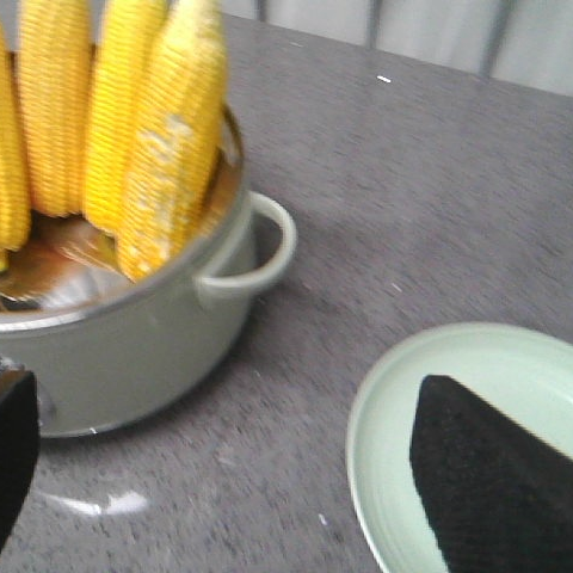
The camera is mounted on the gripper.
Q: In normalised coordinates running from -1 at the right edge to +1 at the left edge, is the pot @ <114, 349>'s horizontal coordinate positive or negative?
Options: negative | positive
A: positive
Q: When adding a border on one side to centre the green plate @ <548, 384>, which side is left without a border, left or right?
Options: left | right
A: left
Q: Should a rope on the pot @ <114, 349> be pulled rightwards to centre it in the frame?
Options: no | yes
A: yes
